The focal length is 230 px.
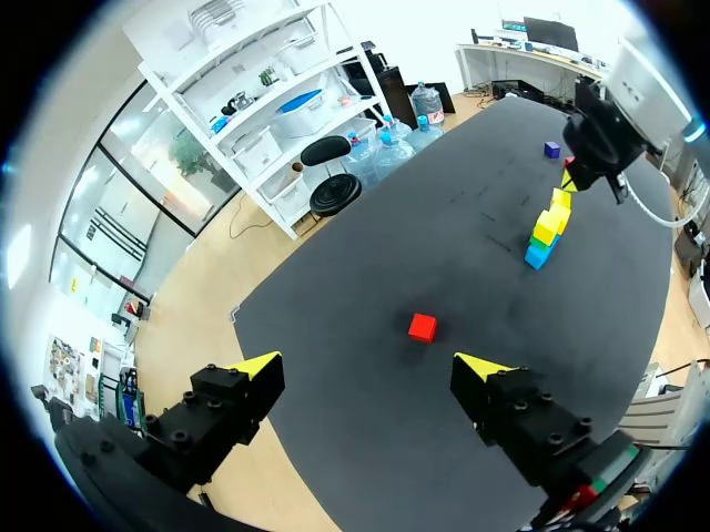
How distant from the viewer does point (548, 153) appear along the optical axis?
0.377 m

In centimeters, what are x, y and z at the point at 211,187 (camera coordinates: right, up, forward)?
(-210.5, 113.2, 252.5)

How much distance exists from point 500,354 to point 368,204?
39.2 cm

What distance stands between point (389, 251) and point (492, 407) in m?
0.363

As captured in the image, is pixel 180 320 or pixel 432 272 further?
pixel 180 320

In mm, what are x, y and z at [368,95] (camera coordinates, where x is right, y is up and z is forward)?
(21, 1293, 1370)

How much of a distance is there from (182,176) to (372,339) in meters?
3.243

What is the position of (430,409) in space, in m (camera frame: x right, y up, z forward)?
(0.087, -0.187, 0.266)

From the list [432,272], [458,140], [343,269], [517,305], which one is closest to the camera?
[517,305]

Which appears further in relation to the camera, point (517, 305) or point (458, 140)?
point (458, 140)

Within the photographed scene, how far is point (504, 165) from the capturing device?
41.8 cm

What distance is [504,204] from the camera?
1.226 feet

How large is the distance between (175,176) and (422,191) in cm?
317.7

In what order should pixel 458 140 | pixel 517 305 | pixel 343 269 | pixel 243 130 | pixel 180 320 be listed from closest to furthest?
pixel 517 305 < pixel 343 269 < pixel 458 140 < pixel 243 130 < pixel 180 320

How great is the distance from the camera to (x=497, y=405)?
0.062 metres

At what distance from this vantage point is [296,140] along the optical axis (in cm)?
134.8

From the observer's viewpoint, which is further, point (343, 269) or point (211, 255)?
point (211, 255)

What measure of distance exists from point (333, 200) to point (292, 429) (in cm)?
112.3

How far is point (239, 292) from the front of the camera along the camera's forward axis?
1721mm

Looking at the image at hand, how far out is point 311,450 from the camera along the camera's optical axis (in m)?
0.284

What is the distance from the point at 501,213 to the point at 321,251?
36.7cm

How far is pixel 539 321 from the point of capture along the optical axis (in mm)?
261

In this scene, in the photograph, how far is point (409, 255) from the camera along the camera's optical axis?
39.8 cm
